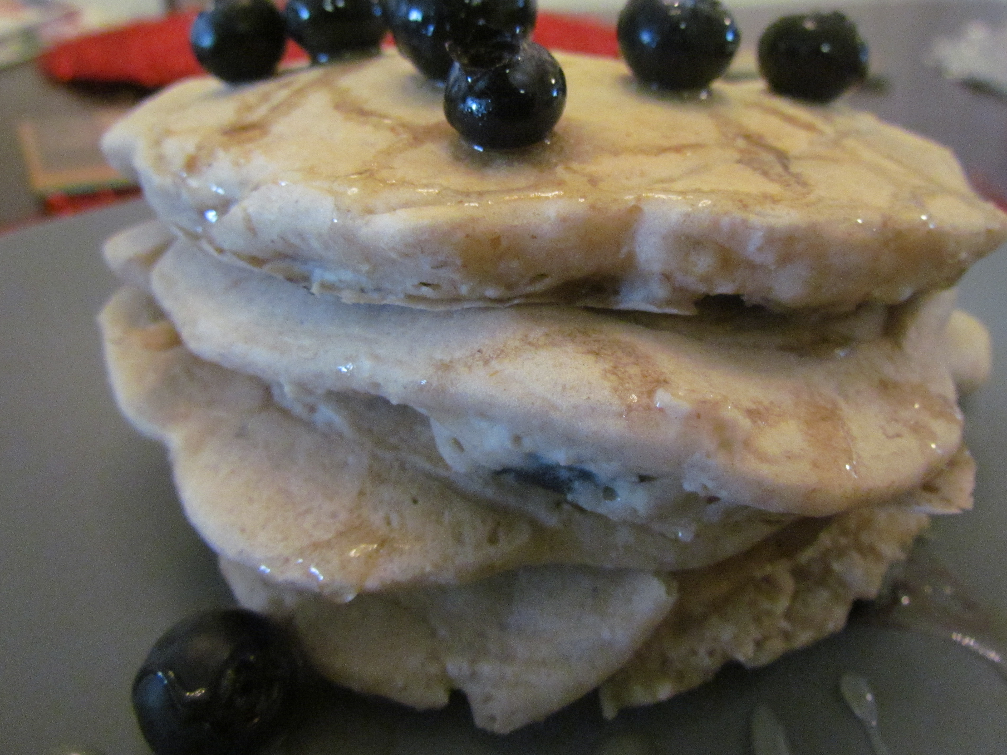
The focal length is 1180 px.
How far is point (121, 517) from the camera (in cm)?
14.4
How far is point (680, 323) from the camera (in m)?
0.12
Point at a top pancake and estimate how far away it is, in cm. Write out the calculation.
Position in the image: (554, 197)
Opposite edges: (103, 149), (1005, 224)
Size in the image = sqrt((1005 - 103)^2 + (224 - 149)^2) = 905 px
Real size ≈ 9.4 cm
Distance from the camera = focal length * real size / size in the image = 1180 * 9.4 / 905 = 12.3 cm
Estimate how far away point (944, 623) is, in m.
0.13
